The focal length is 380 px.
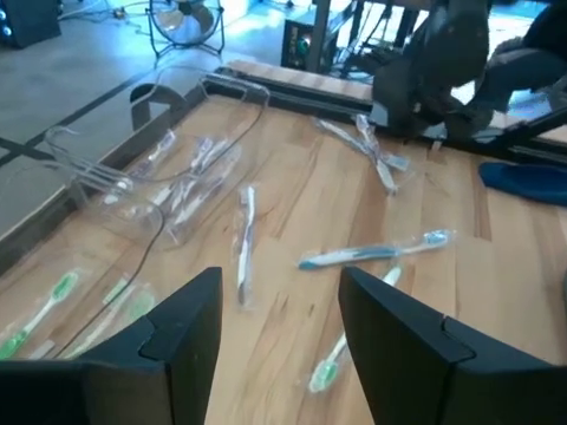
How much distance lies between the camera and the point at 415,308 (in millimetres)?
80

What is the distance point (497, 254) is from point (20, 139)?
8.317ft

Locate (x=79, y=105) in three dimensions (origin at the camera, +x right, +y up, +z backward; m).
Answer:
(-1.416, 0.743, -2.544)

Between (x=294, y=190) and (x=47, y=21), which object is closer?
(x=294, y=190)

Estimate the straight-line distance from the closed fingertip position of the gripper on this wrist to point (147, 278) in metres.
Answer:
0.323

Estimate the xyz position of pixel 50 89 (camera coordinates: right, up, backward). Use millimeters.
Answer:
(-1734, 919, -2699)

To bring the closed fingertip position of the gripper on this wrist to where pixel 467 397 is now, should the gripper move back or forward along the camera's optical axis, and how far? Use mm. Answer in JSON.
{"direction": "back", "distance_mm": 53}

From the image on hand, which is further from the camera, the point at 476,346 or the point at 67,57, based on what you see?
the point at 67,57

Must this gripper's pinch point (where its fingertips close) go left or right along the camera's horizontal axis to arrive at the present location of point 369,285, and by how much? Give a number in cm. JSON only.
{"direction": "right", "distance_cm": 1.9}

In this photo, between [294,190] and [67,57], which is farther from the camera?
[67,57]

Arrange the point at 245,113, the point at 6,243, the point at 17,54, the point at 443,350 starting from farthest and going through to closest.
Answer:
1. the point at 17,54
2. the point at 245,113
3. the point at 6,243
4. the point at 443,350

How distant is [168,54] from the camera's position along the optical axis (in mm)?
3344

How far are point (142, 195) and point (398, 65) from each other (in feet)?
1.264

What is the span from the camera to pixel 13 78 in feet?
9.094

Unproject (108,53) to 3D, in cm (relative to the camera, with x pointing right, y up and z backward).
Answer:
(-157.4, 142.5, -330.4)

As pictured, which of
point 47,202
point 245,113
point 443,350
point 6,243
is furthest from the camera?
point 245,113

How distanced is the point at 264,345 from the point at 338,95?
21.41 inches

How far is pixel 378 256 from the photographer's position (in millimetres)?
450

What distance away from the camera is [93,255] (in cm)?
40.8

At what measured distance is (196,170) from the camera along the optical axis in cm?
51.2

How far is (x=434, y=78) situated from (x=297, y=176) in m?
0.214

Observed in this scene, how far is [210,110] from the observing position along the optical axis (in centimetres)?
68.1

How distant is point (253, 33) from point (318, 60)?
1980mm

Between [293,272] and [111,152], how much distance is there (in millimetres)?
308

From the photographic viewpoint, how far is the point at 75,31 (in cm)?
364.3

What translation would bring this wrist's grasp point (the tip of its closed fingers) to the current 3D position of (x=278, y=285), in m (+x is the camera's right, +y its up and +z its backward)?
(-0.008, -0.057, -0.298)

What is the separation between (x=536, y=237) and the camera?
1.677 feet
